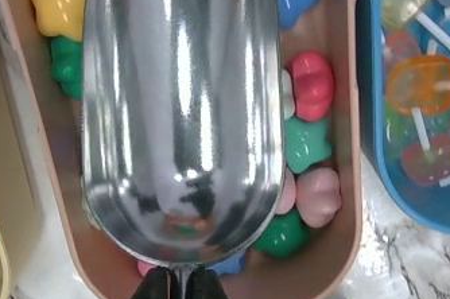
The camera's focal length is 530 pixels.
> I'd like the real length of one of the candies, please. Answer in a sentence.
The actual length of one of the candies is close to 2.4 centimetres.
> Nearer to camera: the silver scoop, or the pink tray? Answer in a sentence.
Between the silver scoop and the pink tray, the one more in the foreground is the silver scoop.
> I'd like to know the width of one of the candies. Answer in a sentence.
The real-world width of one of the candies is close to 1.3 centimetres.
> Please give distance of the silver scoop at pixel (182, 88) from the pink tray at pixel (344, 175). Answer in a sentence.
Taking depth into account, the silver scoop and the pink tray are 8.8 centimetres apart.
